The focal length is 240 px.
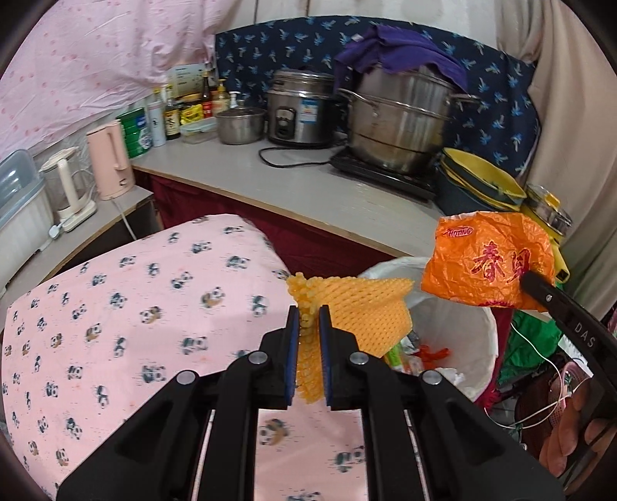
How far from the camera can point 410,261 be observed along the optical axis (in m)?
0.361

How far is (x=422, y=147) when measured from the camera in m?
0.480

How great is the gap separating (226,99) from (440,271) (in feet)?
3.593

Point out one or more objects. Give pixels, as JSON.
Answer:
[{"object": "foam net", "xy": [362, 308]}]

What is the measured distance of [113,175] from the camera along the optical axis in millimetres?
534

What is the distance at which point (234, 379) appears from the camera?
0.209 ft

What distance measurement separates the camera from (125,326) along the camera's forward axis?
257 mm

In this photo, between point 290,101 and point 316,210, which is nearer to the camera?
point 316,210

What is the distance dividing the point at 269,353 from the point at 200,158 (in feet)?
2.373

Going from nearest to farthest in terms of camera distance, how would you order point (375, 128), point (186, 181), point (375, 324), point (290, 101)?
point (375, 324) < point (375, 128) < point (186, 181) < point (290, 101)

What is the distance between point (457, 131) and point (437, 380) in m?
0.936

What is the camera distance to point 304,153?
27.50 inches

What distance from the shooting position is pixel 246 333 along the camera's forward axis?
0.929ft

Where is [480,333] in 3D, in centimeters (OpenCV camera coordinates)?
(28.7, 14.0, 30.1)

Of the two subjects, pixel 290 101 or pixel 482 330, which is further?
pixel 290 101

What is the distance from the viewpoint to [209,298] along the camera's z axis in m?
0.316

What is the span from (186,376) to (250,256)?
32.3cm

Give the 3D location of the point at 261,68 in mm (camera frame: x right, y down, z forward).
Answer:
(-214, -828, 826)
